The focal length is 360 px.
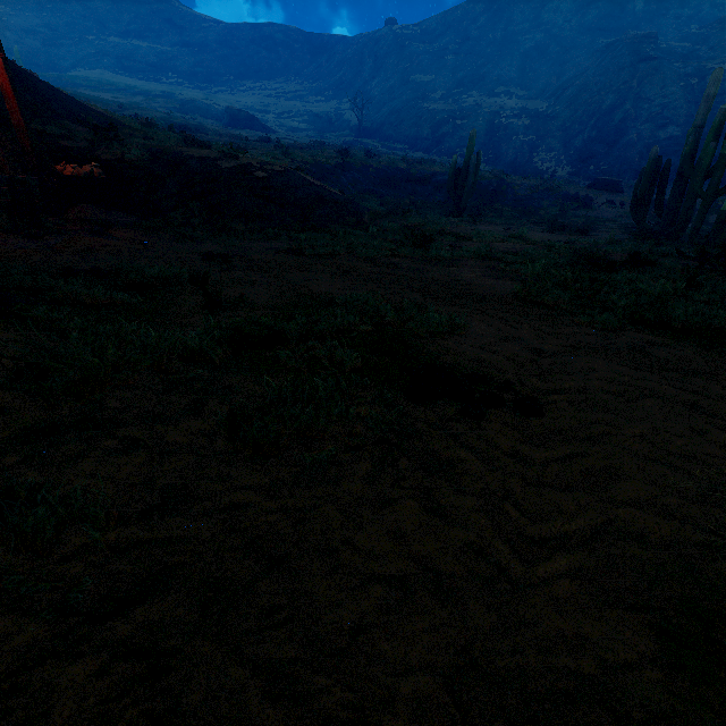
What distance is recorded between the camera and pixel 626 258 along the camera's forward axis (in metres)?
7.93

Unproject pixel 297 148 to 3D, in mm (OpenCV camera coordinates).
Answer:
(-4995, -16461, 27797)

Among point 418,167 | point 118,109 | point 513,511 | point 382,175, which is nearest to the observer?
point 513,511

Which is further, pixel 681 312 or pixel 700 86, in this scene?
pixel 700 86

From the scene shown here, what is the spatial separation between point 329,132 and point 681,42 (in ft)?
160

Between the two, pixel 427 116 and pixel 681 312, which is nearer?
pixel 681 312

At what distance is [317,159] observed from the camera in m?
23.5

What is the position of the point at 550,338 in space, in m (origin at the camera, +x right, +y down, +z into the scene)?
(1.83, -0.24, 3.54)

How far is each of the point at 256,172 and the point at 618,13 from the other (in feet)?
263

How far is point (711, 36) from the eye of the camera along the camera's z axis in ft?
151

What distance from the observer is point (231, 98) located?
69.2m

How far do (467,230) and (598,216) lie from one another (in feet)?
56.1

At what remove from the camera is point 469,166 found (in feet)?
62.0

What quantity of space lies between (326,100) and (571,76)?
148 ft

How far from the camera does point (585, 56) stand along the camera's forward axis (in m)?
53.2

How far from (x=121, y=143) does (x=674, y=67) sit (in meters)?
59.4

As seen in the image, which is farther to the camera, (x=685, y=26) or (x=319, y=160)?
(x=685, y=26)

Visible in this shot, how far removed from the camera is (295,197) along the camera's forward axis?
1231cm

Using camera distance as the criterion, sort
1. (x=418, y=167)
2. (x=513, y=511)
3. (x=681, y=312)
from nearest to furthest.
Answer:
(x=513, y=511), (x=681, y=312), (x=418, y=167)

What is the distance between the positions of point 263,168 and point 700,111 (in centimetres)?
1582

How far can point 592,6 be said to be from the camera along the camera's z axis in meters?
59.4

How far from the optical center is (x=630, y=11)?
5681 cm

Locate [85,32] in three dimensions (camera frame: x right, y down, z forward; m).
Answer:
(-59.31, -70.71, 77.62)
